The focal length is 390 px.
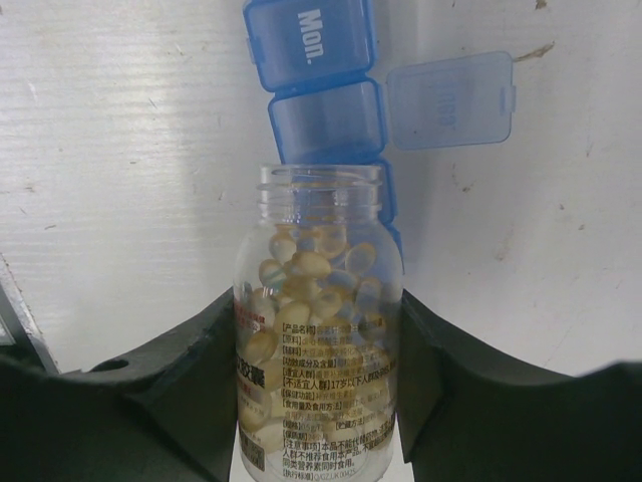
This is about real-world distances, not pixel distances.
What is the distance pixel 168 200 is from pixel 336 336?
0.108m

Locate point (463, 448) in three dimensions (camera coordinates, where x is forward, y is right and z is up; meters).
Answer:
(0.069, 0.025, -0.036)

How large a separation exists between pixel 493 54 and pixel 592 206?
104 millimetres

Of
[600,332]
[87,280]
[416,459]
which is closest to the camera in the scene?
[416,459]

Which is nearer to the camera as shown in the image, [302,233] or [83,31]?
[302,233]

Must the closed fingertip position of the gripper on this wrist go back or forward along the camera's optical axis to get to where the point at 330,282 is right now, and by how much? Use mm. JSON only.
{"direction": "back", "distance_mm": 49}

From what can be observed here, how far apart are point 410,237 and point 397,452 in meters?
0.162

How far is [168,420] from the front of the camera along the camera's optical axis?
6.6 centimetres

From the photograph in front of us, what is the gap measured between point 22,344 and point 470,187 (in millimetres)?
245

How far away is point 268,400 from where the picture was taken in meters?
0.104

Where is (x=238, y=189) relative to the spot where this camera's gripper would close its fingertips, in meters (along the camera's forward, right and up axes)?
(0.019, -0.035, 0.041)

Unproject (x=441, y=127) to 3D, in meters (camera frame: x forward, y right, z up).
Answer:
(0.131, 0.040, 0.039)

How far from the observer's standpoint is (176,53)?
14.2 centimetres

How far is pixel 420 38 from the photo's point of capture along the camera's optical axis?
0.471 ft

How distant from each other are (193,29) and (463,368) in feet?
0.462

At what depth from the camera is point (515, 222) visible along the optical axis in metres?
0.181

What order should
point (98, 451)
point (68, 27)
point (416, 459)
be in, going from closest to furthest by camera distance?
point (98, 451) → point (416, 459) → point (68, 27)

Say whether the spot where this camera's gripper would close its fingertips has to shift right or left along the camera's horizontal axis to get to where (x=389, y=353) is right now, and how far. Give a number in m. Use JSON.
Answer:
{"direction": "right", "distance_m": 0.020}

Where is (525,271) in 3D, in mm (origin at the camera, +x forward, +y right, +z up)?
(195, 102, -14)

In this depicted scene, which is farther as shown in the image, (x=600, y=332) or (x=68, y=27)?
(x=600, y=332)

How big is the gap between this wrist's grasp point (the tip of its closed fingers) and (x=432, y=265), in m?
0.069

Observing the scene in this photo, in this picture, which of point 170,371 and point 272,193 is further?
point 272,193

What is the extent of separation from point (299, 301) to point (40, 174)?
5.32 inches

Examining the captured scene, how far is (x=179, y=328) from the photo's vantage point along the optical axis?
9.7 centimetres

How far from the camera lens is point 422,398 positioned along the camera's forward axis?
3.69 inches

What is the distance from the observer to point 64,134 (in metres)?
0.154

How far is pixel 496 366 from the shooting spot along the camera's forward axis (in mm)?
73
